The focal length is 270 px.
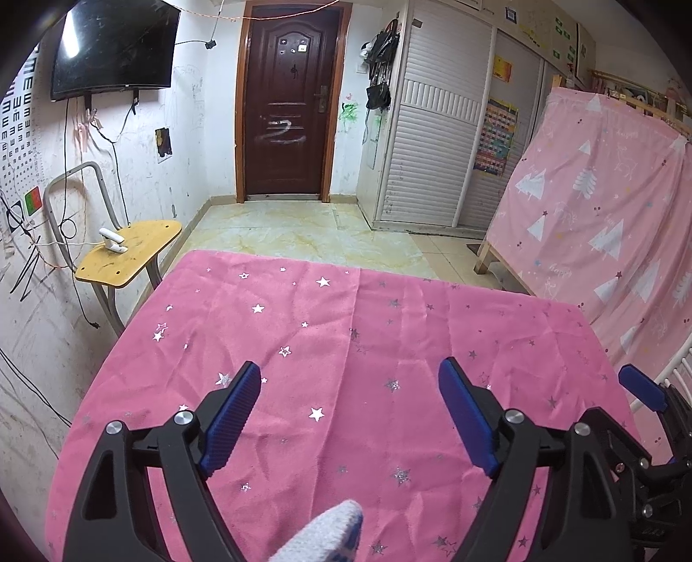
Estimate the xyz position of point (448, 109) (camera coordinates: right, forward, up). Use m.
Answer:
(0.733, 1.480, 1.344)

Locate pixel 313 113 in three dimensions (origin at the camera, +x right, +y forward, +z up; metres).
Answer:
(-0.304, 1.939, 1.603)

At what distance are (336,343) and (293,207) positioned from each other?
2278 millimetres

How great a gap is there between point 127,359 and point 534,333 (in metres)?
0.417

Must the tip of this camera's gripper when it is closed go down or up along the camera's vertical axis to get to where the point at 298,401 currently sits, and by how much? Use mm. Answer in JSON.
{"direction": "down", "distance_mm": 39}

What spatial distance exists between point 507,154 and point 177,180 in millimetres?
2648

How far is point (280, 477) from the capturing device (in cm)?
12.7

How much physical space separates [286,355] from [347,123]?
7.773 feet

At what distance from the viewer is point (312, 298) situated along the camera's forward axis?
0.256 metres

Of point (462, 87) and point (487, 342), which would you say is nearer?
point (487, 342)

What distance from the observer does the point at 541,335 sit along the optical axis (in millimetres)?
251

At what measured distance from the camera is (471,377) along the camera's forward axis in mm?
202

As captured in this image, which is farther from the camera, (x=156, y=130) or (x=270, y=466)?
(x=156, y=130)

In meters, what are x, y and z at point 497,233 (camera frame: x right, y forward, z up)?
(0.985, 1.516, 0.402)

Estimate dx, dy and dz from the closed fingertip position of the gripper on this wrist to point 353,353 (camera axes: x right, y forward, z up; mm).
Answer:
(5, 79, -13)

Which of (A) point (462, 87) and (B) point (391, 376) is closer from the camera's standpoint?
(B) point (391, 376)

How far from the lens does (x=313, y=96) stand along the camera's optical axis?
183.3 centimetres

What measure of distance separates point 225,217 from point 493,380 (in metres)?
2.290

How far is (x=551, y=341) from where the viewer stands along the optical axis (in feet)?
0.801

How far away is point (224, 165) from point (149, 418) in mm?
2491

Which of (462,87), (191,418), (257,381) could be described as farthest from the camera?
(462,87)

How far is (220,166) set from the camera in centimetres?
203.2

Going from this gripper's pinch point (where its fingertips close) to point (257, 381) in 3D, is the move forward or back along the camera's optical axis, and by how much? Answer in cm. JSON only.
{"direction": "back", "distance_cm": 2.4}

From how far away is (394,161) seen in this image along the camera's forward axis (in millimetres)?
1725

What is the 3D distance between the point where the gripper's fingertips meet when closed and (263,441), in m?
0.080

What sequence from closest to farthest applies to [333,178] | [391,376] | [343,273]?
[391,376]
[343,273]
[333,178]

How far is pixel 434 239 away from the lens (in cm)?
210.3
